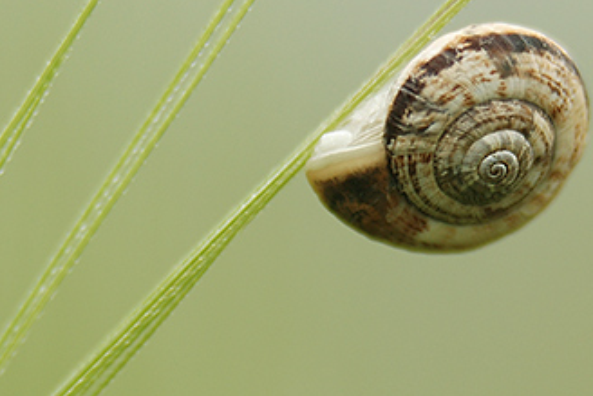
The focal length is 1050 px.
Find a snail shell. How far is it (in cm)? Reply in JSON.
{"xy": [458, 143], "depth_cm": 5.6}
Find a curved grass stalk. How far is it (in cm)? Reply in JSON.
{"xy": [203, 259], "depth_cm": 4.8}
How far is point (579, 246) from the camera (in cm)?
8.0
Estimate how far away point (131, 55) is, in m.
0.080
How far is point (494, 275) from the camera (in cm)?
8.0
